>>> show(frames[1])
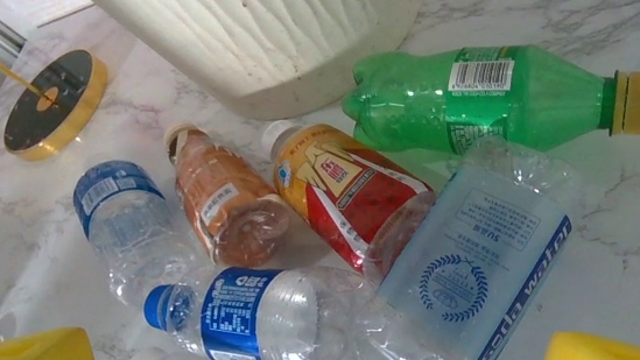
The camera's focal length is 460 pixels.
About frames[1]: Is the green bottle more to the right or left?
Right.

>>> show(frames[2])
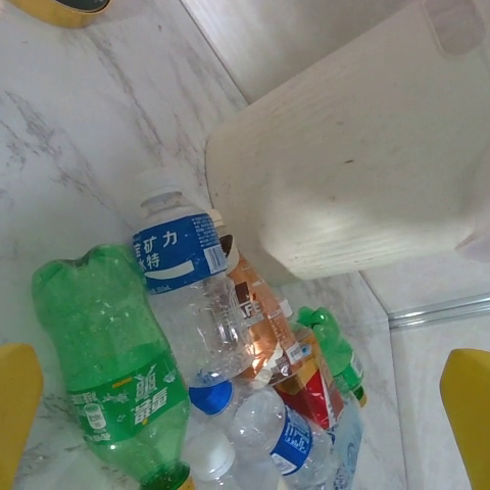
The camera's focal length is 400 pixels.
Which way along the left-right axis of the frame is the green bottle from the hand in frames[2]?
Left.

